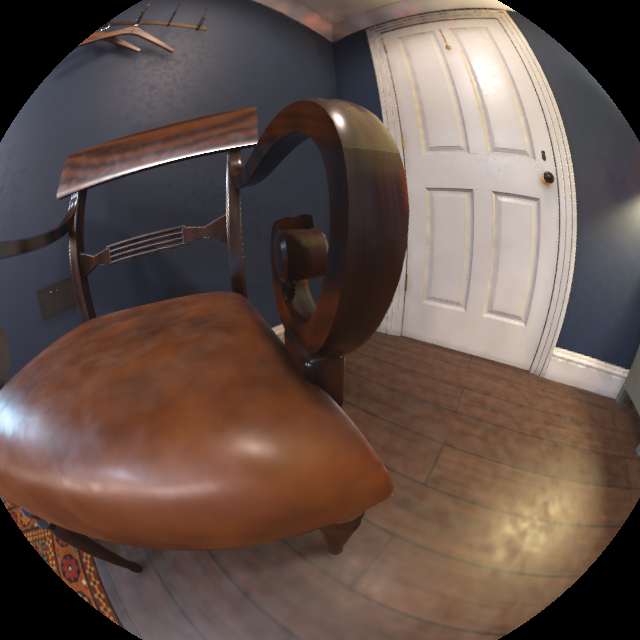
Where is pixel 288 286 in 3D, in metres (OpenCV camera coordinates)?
(-0.031, -0.033, 0.213)

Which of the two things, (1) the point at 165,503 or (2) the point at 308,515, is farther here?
(2) the point at 308,515

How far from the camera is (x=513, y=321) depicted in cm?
75.9

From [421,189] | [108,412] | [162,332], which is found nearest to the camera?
[108,412]

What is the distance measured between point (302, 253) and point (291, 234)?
0.018 m

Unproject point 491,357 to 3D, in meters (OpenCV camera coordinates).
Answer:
(0.867, 0.190, 0.869)

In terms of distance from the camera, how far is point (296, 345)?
17.0 cm

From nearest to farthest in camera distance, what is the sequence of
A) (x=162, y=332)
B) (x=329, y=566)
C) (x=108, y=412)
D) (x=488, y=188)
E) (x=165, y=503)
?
1. (x=165, y=503)
2. (x=108, y=412)
3. (x=162, y=332)
4. (x=329, y=566)
5. (x=488, y=188)

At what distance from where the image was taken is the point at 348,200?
0.078 m

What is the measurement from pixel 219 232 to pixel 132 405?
38.7 centimetres

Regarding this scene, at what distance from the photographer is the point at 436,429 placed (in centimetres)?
57.8

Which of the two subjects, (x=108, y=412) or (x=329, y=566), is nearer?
(x=108, y=412)

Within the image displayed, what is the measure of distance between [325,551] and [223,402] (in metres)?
0.475

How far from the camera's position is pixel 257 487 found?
0.079 meters

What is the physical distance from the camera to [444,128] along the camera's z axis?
647mm

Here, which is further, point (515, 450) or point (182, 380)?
point (515, 450)

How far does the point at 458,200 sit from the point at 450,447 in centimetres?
99.8

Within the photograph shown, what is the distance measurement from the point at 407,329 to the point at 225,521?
122.6cm

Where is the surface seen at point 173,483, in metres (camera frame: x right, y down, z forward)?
(-0.071, 0.079, 0.069)

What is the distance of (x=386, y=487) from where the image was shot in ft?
0.350

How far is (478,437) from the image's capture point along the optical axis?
50.4cm

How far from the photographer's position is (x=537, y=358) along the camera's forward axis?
67.9 centimetres

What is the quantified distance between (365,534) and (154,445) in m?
0.501
